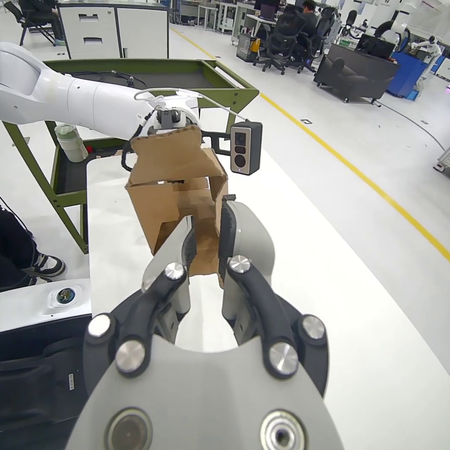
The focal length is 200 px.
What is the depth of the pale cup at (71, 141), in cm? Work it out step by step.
Real span ≈ 8.3 cm
Edge pixels: (61, 147), (80, 138)
Span in the image = √((80 − 61)² + (147 − 138)²) = 21 px
Depth = focal length × real span / span in the image = 200 × 8.3 / 21 = 79.0 cm
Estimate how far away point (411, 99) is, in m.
3.990
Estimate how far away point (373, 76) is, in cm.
297.4
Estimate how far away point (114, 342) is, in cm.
6.4
